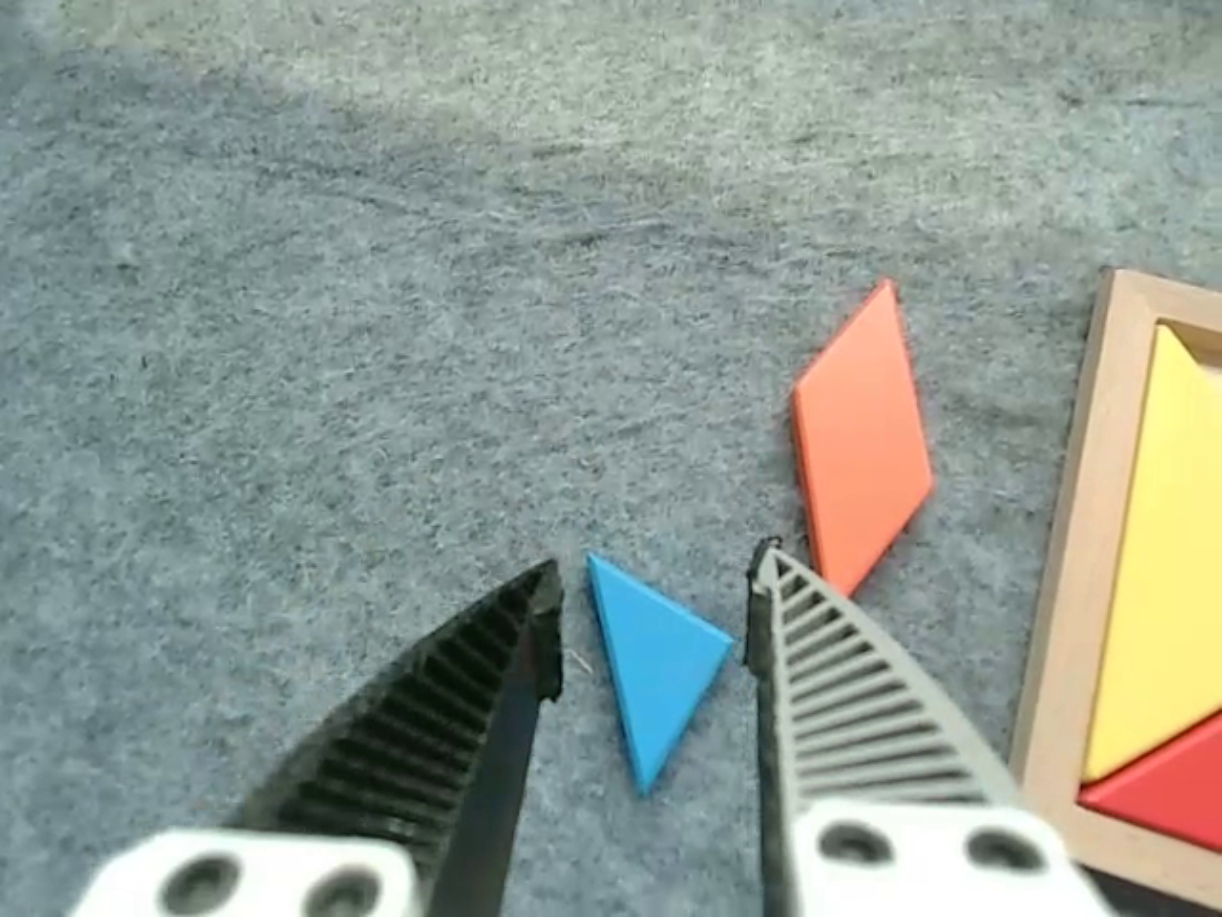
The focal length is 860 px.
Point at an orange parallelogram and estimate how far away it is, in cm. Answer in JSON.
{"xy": [860, 436], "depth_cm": 17.7}
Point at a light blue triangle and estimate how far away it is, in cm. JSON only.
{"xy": [653, 660], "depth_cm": 16.7}
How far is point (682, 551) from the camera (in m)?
0.182
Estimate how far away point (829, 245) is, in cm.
20.1
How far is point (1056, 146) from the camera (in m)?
0.207
